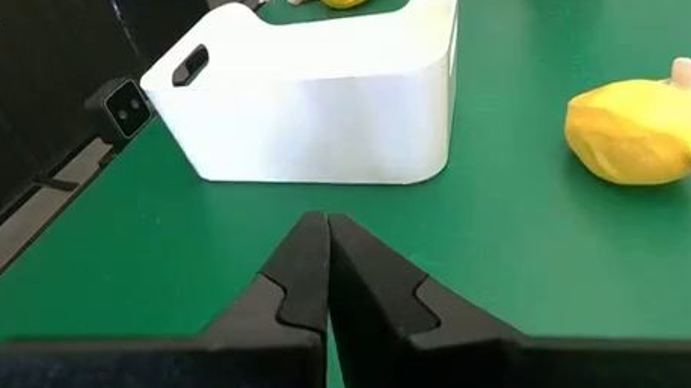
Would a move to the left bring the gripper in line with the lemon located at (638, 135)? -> No
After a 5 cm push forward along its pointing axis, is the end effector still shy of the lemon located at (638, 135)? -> Yes
